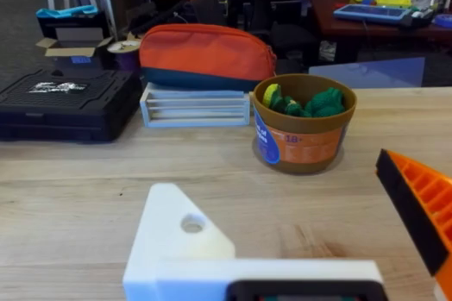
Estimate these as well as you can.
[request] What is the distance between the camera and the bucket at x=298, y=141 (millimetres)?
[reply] 405
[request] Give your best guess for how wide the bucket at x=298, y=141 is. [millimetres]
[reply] 120
